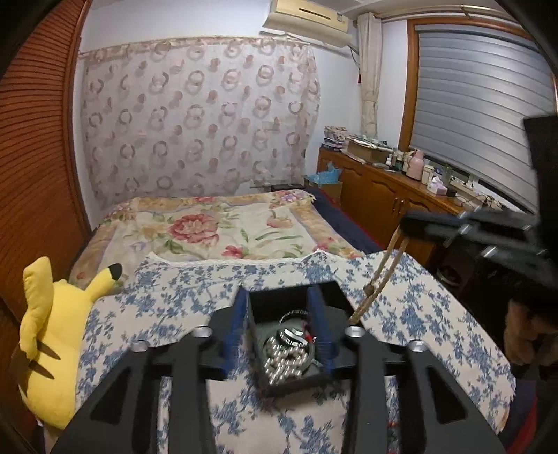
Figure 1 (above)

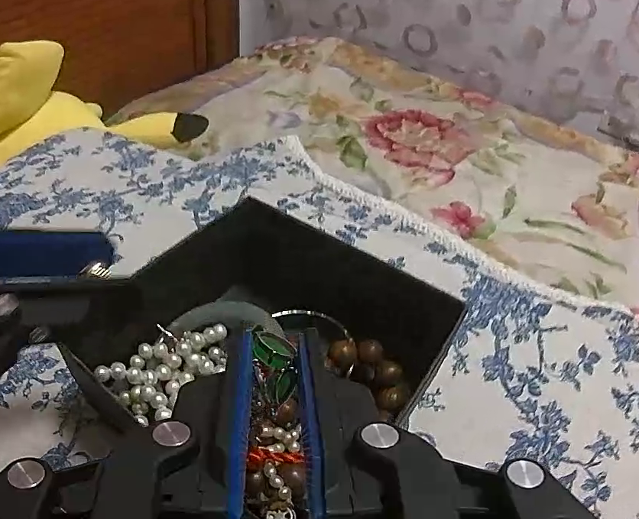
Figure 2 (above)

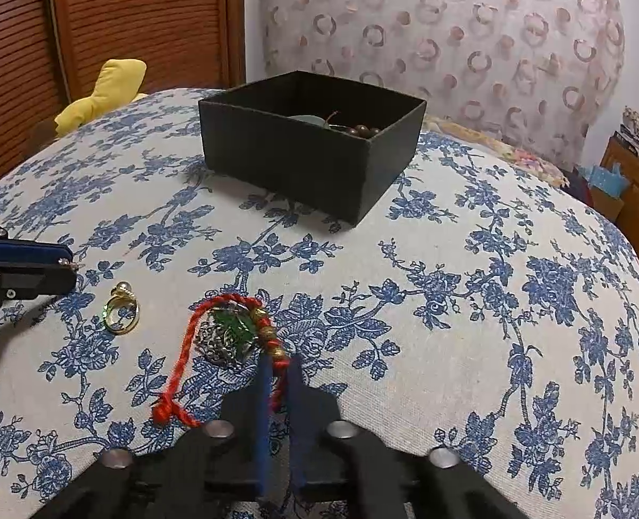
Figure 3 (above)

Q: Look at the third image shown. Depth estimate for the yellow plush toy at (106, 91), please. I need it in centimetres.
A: 49.4
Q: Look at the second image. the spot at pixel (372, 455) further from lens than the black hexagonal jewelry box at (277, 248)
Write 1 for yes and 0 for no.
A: 0
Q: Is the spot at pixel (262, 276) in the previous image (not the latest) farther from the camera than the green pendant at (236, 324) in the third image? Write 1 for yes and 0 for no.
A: 1
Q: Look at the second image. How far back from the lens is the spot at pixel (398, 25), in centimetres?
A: 185.7
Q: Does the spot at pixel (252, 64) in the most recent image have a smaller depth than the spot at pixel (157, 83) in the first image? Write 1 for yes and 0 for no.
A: 0
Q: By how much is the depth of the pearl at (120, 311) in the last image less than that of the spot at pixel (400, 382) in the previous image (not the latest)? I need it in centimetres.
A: 8.4
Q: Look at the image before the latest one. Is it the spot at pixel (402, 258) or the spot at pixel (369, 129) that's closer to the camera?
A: spot at pixel (402, 258)
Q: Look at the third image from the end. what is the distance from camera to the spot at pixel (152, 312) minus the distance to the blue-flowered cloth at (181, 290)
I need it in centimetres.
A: -4.5
